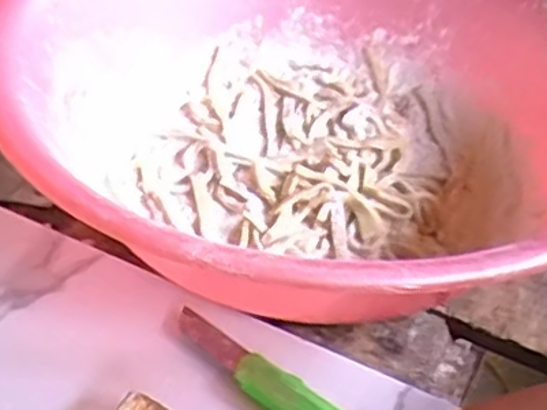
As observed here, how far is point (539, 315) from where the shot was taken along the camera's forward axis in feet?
1.685

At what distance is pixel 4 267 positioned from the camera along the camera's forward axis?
48.8 cm

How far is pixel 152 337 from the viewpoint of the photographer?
46.0cm

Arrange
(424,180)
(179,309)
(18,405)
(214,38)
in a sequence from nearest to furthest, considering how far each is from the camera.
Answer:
1. (18,405)
2. (179,309)
3. (424,180)
4. (214,38)

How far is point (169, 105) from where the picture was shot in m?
0.631

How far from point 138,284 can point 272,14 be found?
0.301 metres

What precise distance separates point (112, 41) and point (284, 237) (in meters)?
0.204

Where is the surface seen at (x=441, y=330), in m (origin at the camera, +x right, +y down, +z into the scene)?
(0.107, 0.080, 0.503)

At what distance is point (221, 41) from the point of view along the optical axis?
0.676 meters

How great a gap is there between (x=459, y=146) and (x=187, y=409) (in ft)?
1.028

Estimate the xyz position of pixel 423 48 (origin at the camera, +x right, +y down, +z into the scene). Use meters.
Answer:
(0.125, -0.130, 0.671)

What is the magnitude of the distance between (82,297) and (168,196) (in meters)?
0.106

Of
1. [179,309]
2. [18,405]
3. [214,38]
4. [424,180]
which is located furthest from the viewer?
[214,38]

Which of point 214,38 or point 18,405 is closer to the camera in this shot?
point 18,405

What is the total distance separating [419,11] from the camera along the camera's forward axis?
0.667m

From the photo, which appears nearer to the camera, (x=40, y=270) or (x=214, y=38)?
(x=40, y=270)

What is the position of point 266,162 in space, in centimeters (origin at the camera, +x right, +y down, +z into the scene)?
(-0.5, -3.0, 57.3)

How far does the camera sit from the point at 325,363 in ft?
1.516

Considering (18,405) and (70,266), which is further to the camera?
(70,266)

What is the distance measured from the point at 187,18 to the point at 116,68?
0.295 ft

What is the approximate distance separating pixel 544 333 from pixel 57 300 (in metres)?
0.305

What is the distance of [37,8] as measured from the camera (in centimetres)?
53.6

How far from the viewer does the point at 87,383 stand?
437 mm
